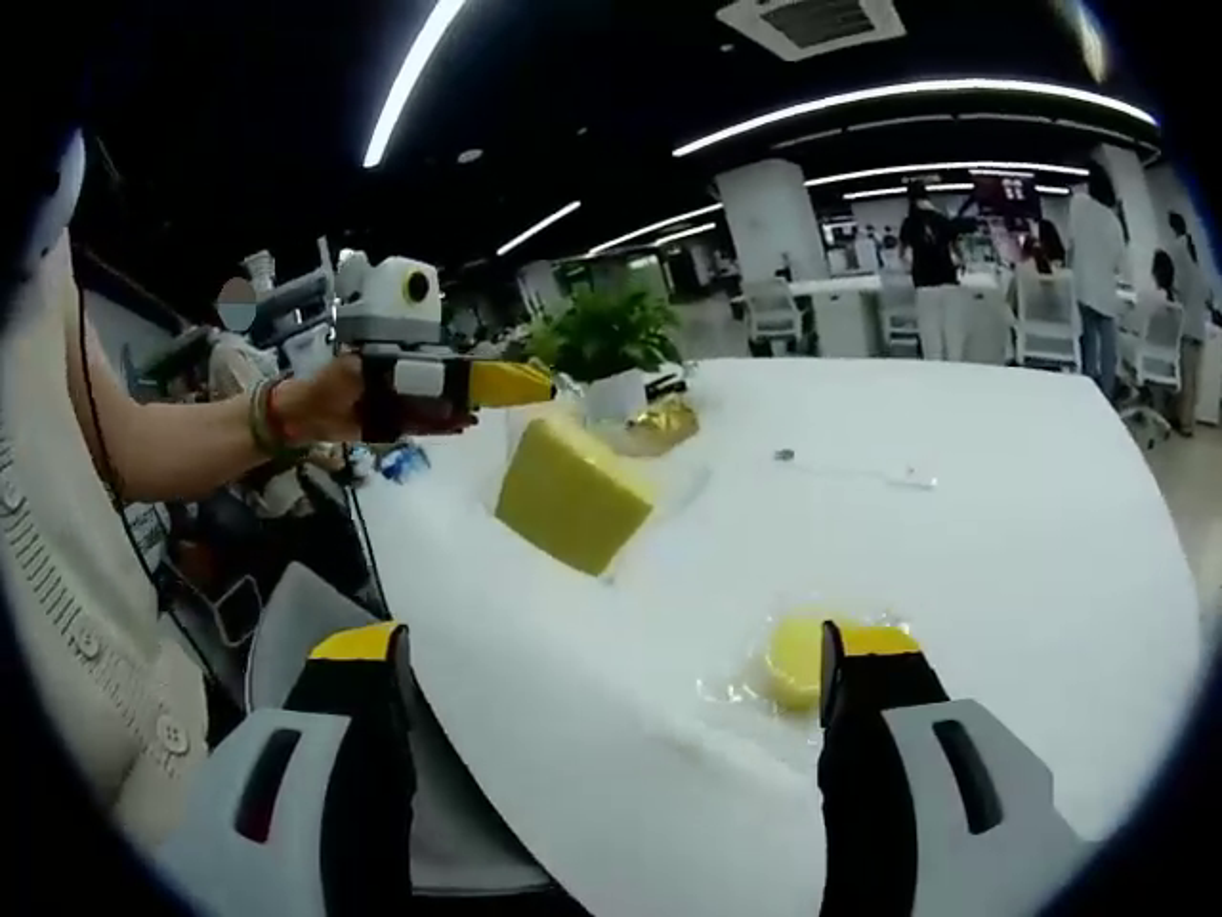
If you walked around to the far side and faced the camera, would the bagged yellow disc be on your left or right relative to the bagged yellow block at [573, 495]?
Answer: Left
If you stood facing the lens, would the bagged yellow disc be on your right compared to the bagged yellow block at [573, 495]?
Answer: No
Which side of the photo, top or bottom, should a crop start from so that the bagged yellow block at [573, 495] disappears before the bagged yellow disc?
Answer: Top
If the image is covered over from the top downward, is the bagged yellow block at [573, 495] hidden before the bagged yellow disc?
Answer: Yes
